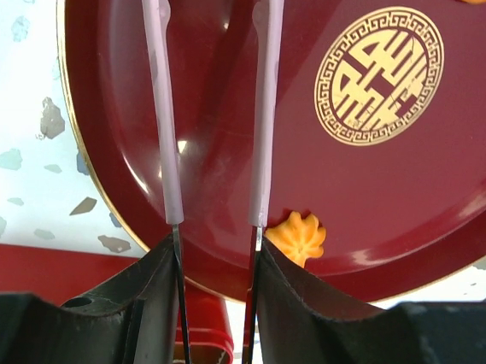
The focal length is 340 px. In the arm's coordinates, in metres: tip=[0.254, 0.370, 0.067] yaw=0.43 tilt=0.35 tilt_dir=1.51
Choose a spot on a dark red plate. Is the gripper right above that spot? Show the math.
Dark red plate: at (380, 141)
Going straight down, the gripper lands at: (201, 181)
Offset right in the picture ≈ 0.105 m
Offset up in the picture ≈ 0.019 m
Picture right, in the arm's axes = (cos(yaw), sin(yaw)) = (cos(0.43), sin(0.43)) = (0.909, 0.417)
Picture up, in the arm's axes = (-sin(yaw), cos(yaw)) = (-0.417, 0.909)
Move = offset right * picture right + offset up * picture up = 0.105 * (0.909, 0.417) + 0.019 * (-0.417, 0.909) = (0.088, 0.061) m
Goal = tip + move = (0.254, 0.370) + (0.088, 0.061) = (0.342, 0.431) m
Distance to move = sqrt(0.088^2 + 0.061^2) = 0.107 m
Lined up (within 0.02 m)? 0.107 >= 0.02, so no
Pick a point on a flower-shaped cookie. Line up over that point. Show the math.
Flower-shaped cookie: at (299, 237)
Going straight down, the gripper lands at: (201, 181)
Offset right in the picture ≈ 0.060 m
Offset up in the picture ≈ -0.040 m
Picture right, in the arm's axes = (cos(yaw), sin(yaw)) = (cos(0.43), sin(0.43)) = (0.909, 0.417)
Picture up, in the arm's axes = (-sin(yaw), cos(yaw)) = (-0.417, 0.909)
Move = offset right * picture right + offset up * picture up = 0.060 * (0.909, 0.417) + (-0.040) * (-0.417, 0.909) = (0.071, -0.011) m
Goal = tip + move = (0.254, 0.370) + (0.071, -0.011) = (0.325, 0.359) m
Distance to move = sqrt(0.071^2 + (-0.011)^2) = 0.072 m
Already lined up (within 0.02 m)? 0.072 >= 0.02, so no
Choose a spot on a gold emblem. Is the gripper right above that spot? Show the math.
Gold emblem: at (380, 71)
Going straight down, the gripper lands at: (201, 181)
Offset right in the picture ≈ 0.093 m
Offset up in the picture ≈ 0.060 m
Picture right, in the arm's axes = (cos(yaw), sin(yaw)) = (cos(0.43), sin(0.43)) = (0.909, 0.417)
Picture up, in the arm's axes = (-sin(yaw), cos(yaw)) = (-0.417, 0.909)
Move = offset right * picture right + offset up * picture up = 0.093 * (0.909, 0.417) + 0.060 * (-0.417, 0.909) = (0.060, 0.093) m
Goal = tip + move = (0.254, 0.370) + (0.060, 0.093) = (0.314, 0.463) m
Distance to move = sqrt(0.060^2 + 0.093^2) = 0.111 m
Lined up (within 0.02 m)? 0.111 >= 0.02, so no
